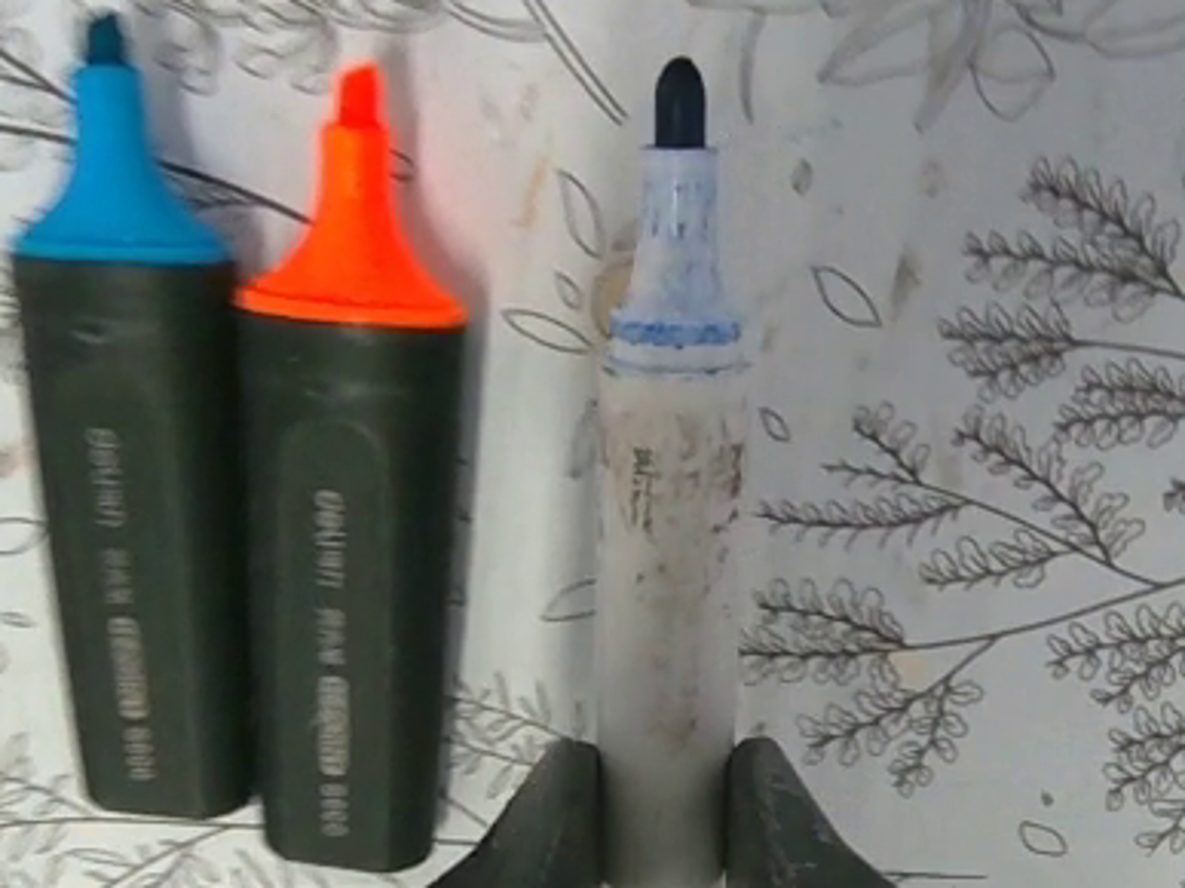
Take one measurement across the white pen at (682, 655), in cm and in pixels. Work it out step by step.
Physical size: about 1.5 cm
Edges: (595, 654), (735, 656)
Apparent size = sqrt((735 - 595)^2 + (656 - 654)^2) = 140 px
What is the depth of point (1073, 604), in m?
0.168
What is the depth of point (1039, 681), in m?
0.171
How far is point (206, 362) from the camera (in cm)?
15.5
